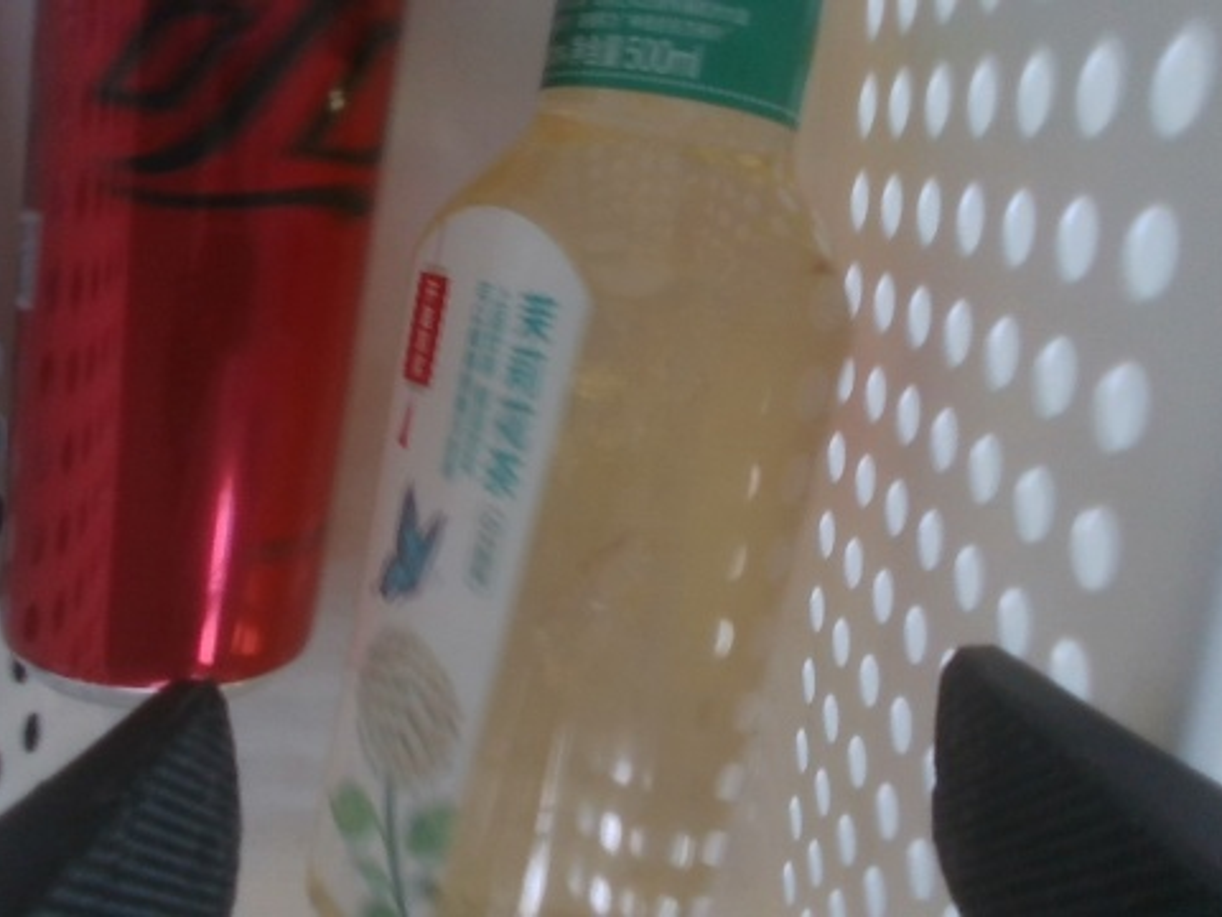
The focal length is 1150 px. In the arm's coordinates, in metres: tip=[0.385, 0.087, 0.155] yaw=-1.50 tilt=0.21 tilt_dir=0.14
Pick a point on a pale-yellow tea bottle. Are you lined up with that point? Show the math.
Pale-yellow tea bottle: pixel (584, 485)
Spot straight below the gripper: (598, 590)
Offset right in the picture ≈ -0.002 m
Offset up in the picture ≈ 0.016 m
Picture right, in the arm's axes = (cos(yaw), sin(yaw)) = (cos(-1.50), sin(-1.50)) = (0.071, -0.997)
Picture up, in the arm's axes = (-sin(yaw), cos(yaw)) = (0.997, 0.071)
Move = offset right * picture right + offset up * picture up = -0.002 * (0.071, -0.997) + 0.016 * (0.997, 0.071) = (0.016, 0.003) m
Target = tip + move = (0.385, 0.087) + (0.016, 0.003) = (0.401, 0.090) m
Distance to move = sqrt(0.016^2 + 0.003^2) = 0.016 m
Lined up (within 0.02 m)? 0.016 < 0.02, so yes
